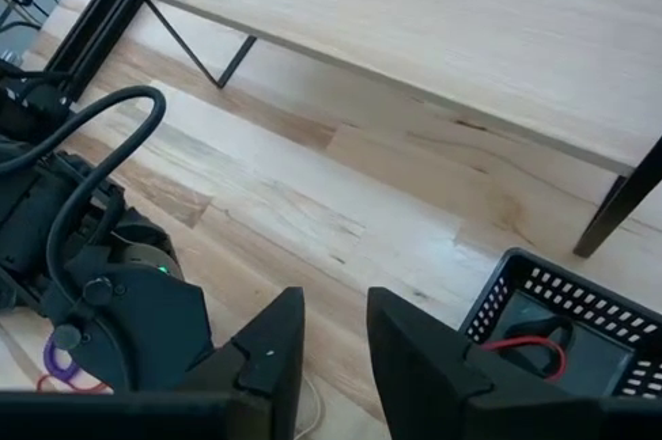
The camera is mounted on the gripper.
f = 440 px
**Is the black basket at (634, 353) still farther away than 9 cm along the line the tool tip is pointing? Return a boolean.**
True

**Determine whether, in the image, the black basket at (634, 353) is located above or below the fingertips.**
Below.

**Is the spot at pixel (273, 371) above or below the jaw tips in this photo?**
Below.

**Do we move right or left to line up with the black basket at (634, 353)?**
Right.

